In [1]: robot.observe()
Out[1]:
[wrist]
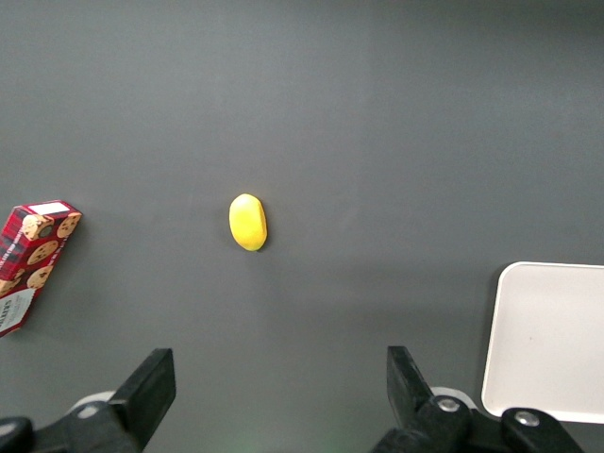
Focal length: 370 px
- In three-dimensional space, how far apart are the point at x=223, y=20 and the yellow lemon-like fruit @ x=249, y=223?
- 29.3 centimeters
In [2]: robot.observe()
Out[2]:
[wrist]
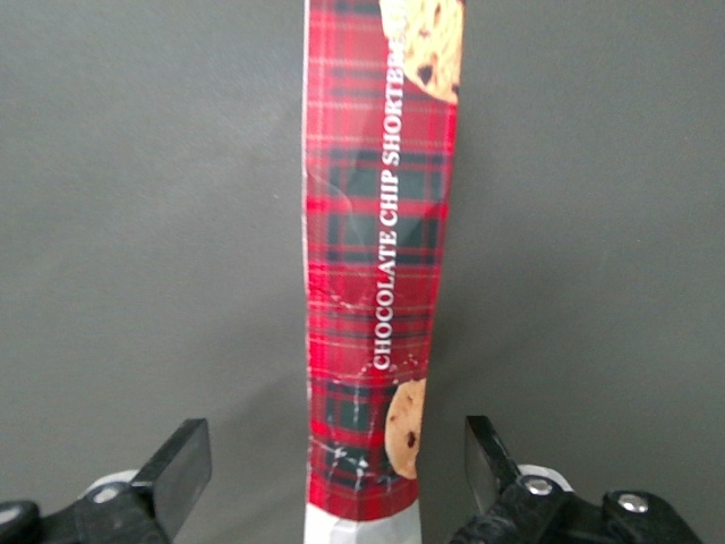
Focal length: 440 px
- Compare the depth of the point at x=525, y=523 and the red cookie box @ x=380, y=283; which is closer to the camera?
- The point at x=525, y=523
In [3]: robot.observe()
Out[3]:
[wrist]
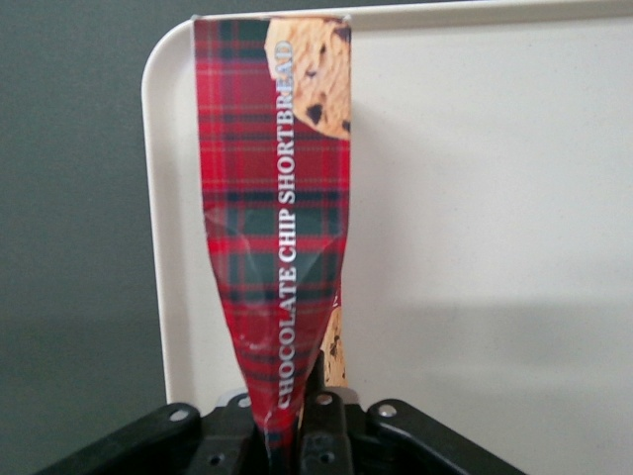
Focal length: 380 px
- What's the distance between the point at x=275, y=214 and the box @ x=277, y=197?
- 0.4 centimeters
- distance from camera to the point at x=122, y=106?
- 19.2 centimeters
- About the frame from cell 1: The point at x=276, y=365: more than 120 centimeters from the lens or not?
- No
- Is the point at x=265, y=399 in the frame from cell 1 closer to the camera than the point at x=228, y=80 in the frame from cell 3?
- No
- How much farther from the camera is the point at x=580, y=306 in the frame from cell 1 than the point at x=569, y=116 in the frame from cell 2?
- 37.4 centimeters
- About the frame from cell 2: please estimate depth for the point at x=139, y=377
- 21.2 centimeters
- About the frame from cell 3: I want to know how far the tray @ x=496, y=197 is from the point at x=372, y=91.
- 8.1 centimeters
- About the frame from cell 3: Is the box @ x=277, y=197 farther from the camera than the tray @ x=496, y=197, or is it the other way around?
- The tray
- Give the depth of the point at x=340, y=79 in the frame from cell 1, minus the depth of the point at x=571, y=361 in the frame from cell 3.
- 32.8 centimeters
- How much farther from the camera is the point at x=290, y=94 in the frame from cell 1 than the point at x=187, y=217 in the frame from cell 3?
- 33.8 centimeters
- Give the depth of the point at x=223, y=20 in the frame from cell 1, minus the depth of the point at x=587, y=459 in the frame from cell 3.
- 31.3 centimeters
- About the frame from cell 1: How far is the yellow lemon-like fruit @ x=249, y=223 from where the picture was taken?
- 53.8 centimeters
